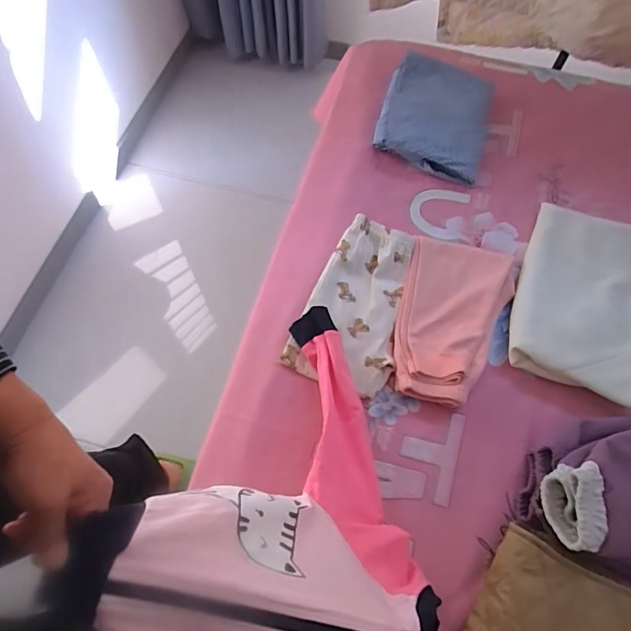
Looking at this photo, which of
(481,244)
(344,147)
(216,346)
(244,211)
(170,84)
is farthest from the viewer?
(216,346)

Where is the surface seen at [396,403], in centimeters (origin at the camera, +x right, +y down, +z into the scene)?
(11.5, 12.5, 65.2)

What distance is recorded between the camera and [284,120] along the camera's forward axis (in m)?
1.462

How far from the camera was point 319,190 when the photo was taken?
81.5 cm

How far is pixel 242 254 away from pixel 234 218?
0.976 ft

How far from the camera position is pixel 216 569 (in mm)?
382

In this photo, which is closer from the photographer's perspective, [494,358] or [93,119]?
[494,358]

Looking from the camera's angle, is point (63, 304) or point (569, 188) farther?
point (63, 304)

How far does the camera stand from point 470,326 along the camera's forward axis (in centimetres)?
67.2

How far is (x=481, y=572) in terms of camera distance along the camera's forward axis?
0.556 metres

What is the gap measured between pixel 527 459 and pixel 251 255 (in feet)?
5.123

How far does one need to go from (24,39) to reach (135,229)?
1.916 ft

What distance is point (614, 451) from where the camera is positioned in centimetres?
58.5

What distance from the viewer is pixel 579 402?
0.635 m

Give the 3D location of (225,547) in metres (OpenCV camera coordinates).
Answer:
(-0.078, 0.200, 0.398)

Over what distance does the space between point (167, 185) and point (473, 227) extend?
110.1 centimetres

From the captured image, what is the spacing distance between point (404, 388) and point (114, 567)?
40.0 centimetres

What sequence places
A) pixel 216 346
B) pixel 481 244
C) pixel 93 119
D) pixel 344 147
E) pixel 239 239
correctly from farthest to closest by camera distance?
pixel 216 346 → pixel 239 239 → pixel 93 119 → pixel 344 147 → pixel 481 244

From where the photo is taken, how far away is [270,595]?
389 millimetres

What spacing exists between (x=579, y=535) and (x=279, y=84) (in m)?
1.416

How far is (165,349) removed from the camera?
6.585ft

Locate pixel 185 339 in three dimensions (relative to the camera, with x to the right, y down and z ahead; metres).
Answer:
(-0.641, 0.120, 2.279)

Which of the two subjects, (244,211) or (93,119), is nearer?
(93,119)
